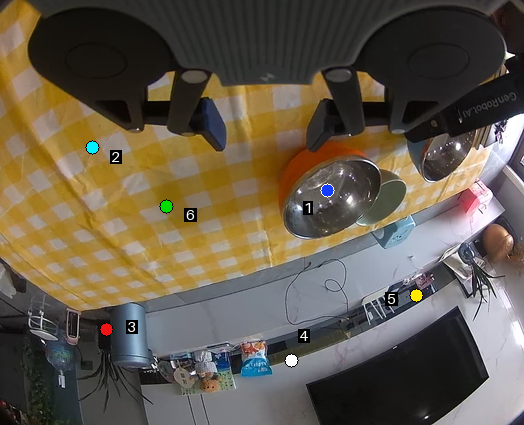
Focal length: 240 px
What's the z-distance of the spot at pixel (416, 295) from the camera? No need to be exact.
146 centimeters
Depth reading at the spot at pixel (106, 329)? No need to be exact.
126 centimeters
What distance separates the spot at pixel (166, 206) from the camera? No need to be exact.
29 centimeters
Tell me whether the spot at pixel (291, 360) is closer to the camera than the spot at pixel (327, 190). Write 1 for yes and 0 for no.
0
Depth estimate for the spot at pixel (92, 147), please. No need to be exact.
20 centimeters
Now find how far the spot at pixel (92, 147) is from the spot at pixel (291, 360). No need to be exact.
156 centimeters
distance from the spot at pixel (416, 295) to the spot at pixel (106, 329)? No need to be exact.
220 centimeters
